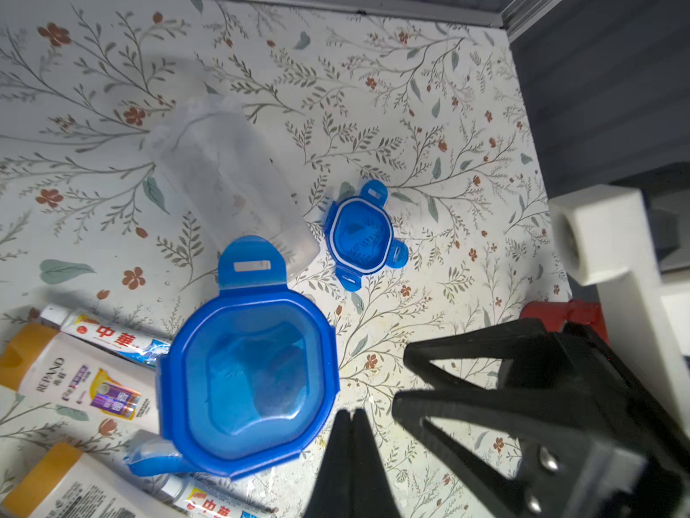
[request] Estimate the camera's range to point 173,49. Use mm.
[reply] around 272 millimeters
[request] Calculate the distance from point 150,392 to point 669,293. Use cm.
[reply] around 29.5 centimeters
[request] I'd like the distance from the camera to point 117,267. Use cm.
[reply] around 24.0 centimeters
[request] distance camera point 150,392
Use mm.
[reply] around 223 millimeters
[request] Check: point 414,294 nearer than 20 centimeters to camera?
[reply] no
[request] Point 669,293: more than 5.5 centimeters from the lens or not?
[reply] yes
